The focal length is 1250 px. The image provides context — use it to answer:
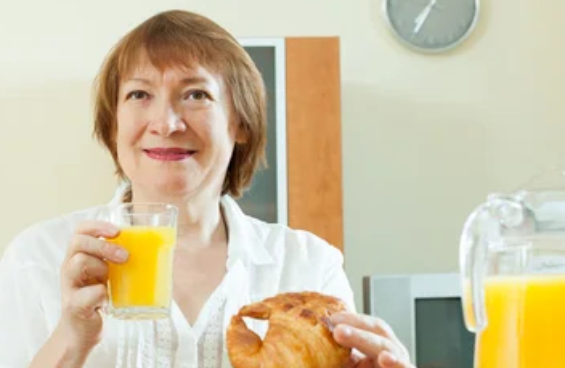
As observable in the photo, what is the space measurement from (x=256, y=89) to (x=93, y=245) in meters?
0.84

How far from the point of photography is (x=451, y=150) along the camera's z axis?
3.95 meters

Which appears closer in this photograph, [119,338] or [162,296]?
[162,296]

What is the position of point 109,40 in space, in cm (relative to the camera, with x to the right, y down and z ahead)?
(-53, -44, 385)

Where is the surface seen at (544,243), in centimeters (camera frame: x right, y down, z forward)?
(25, 6, 120)

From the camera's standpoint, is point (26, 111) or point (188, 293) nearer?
point (188, 293)

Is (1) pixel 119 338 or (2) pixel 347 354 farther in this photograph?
(1) pixel 119 338

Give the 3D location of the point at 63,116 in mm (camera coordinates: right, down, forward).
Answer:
(-673, -208, 3827)

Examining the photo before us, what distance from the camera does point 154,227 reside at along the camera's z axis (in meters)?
1.56

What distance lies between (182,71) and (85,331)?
0.61 metres

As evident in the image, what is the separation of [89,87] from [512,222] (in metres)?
2.79

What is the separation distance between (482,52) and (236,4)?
31.0 inches

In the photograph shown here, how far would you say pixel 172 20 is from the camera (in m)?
2.23

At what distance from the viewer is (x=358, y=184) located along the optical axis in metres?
3.91

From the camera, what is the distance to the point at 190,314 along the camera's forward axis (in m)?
2.10

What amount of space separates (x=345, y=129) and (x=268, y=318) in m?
2.48

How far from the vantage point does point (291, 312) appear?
146cm

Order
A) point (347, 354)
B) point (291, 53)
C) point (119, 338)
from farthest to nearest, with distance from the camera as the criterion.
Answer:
point (291, 53)
point (119, 338)
point (347, 354)

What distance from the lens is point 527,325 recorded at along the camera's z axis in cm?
116

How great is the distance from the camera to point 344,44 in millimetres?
3946

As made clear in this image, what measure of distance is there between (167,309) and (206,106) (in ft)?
2.32

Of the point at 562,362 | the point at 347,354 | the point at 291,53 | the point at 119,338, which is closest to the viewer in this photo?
the point at 562,362

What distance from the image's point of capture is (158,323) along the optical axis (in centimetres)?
205
